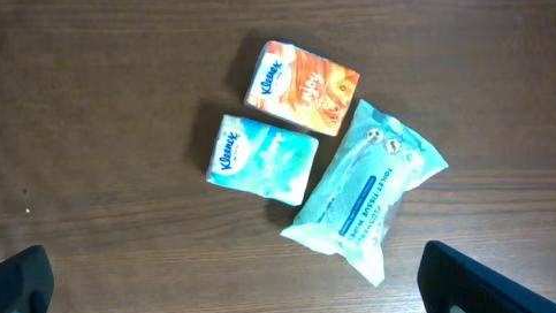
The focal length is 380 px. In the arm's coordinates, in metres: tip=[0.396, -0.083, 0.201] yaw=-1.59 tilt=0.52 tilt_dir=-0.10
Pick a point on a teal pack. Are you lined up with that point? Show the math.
Teal pack: at (264, 154)
Going straight down, the gripper lands at: (225, 190)
Offset right in the image ≈ 0.027 m
Offset up in the image ≈ 0.029 m
Image right, in the arm's axes = (cos(yaw), sin(yaw)) = (cos(-1.59), sin(-1.59)) = (-0.019, -1.000)
Image up, in the arm's axes = (-sin(yaw), cos(yaw)) = (1.000, -0.019)
Move = offset right · image right + offset up · image up = 0.027 · (-0.019, -1.000) + 0.029 · (1.000, -0.019) = (0.028, -0.028) m
New position = tip + move = (0.396, -0.083) + (0.028, -0.028) = (0.424, -0.111) m
Distance to move = √(0.028² + (-0.028)²) = 0.040 m
Lined up (within 0.02 m)? 0.040 ≥ 0.02, so no
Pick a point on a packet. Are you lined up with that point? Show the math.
Packet: at (387, 160)
Going straight down, the gripper lands at: (225, 190)
Offset right in the image ≈ 0.118 m
Offset up in the image ≈ 0.025 m
Image right, in the arm's axes = (cos(yaw), sin(yaw)) = (cos(-1.59), sin(-1.59)) = (-0.019, -1.000)
Image up, in the arm's axes = (-sin(yaw), cos(yaw)) = (1.000, -0.019)
Move = offset right · image right + offset up · image up = 0.118 · (-0.019, -1.000) + 0.025 · (1.000, -0.019) = (0.023, -0.118) m
New position = tip + move = (0.396, -0.083) + (0.023, -0.118) = (0.419, -0.201) m
Distance to move = √(0.023² + (-0.118)²) = 0.120 m
Lined up (within 0.02 m)? 0.120 ≥ 0.02, so no
